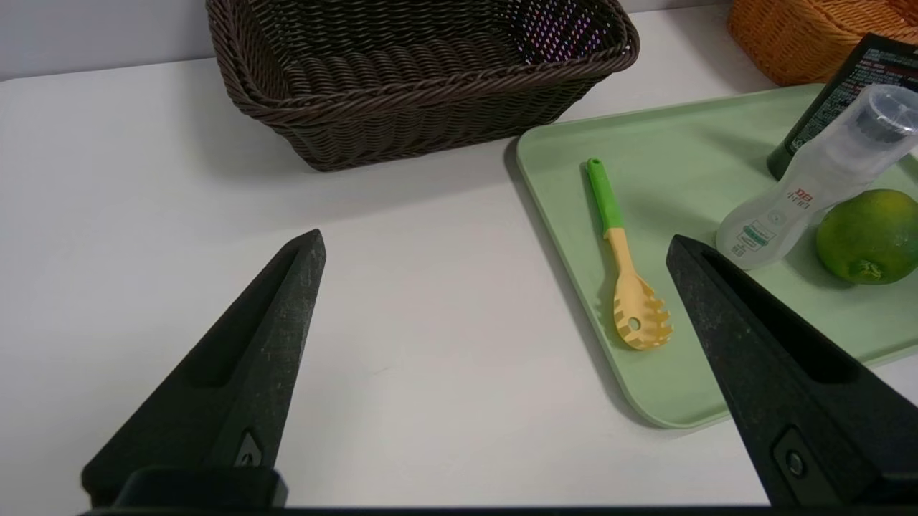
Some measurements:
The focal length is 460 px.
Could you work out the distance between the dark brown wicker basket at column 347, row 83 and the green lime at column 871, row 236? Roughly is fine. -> 0.43 metres
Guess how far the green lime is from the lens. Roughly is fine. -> 0.33 metres
